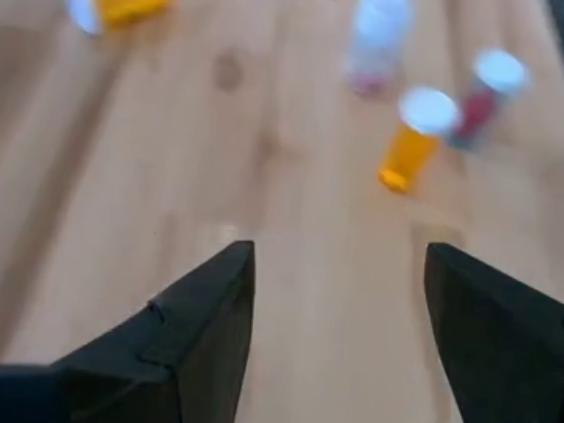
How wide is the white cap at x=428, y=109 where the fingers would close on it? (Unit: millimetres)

29 mm

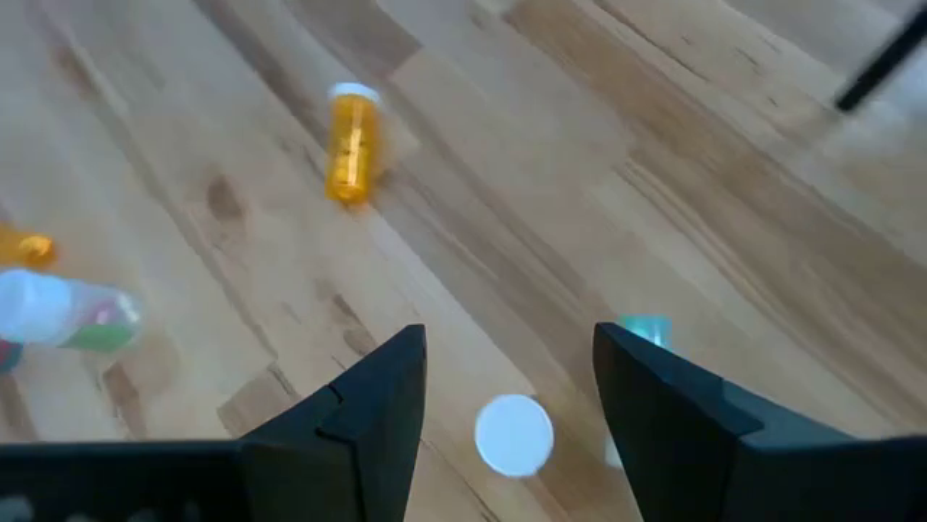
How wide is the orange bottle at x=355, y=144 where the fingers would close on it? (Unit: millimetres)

28 mm

